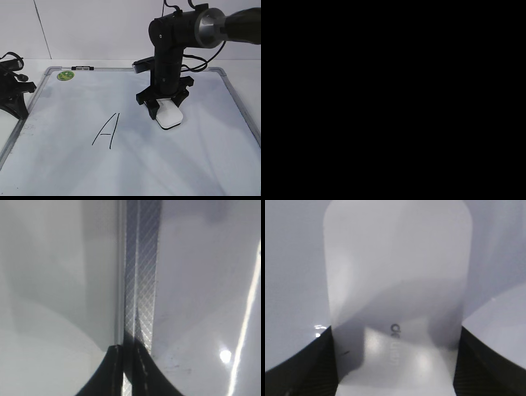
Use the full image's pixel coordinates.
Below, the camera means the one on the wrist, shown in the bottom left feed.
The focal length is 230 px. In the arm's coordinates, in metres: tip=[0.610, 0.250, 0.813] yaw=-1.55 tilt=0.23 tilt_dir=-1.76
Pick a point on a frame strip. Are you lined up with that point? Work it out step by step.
Frame strip: at (143, 269)
Where the gripper would land: (124, 360)
Gap right in the image ≈ 0.009 m
Gap up in the image ≈ 0.052 m
Image right, in the arm's axes = (cos(yaw), sin(yaw)) = (cos(-1.55), sin(-1.55)) = (0.021, -1.000)
Image up, in the arm's axes = (-sin(yaw), cos(yaw)) = (1.000, 0.021)
Move = gap right · image right + gap up · image up = 0.009 · (0.021, -1.000) + 0.052 · (1.000, 0.021) = (0.052, -0.008) m
Goal = tip + move = (0.610, 0.250) + (0.052, -0.008) = (0.662, 0.242) m
Length of the move = √(0.052² + (-0.008)²) = 0.053 m
Lined up (within 0.02 m)? 0.053 ≥ 0.02, so no
